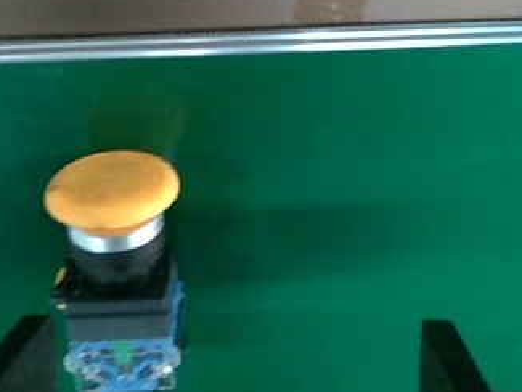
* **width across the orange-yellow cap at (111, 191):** 4 centimeters
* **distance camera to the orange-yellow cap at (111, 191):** 19 centimeters
